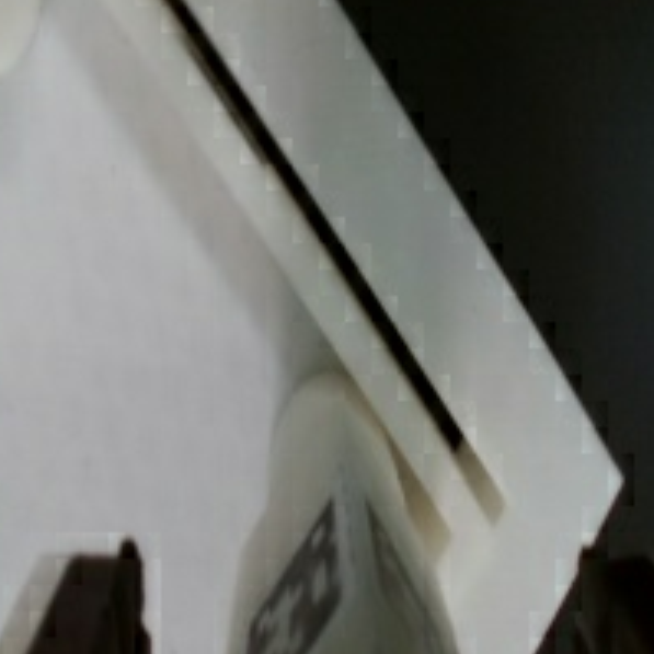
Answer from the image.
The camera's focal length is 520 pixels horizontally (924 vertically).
Relative to the camera, pixel [603, 280] sits at a depth of 0.140m.
Of pixel [629, 225] and pixel [353, 179], the one sitting further away is pixel [629, 225].
Of pixel [231, 126] and pixel [47, 287], the camera is closer to pixel [231, 126].
The distance from the camera to pixel [484, 70] comes out to 0.133m.
Looking through the camera, pixel [126, 211] is about 0.129m away.
Measured in 3D, the distance from pixel [603, 280] to pixel [629, 225] is 0.011m.
Straight-line distance, pixel [353, 179] to pixel [231, 126]: 0.025m.
